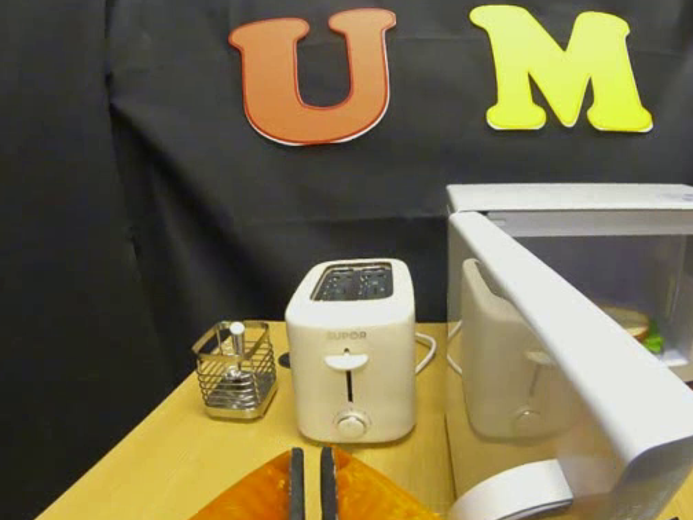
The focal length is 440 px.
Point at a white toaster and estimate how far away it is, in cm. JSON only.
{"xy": [351, 310], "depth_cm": 40.1}
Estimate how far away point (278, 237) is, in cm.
79.8
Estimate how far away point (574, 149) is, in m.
0.714
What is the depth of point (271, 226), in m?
0.795
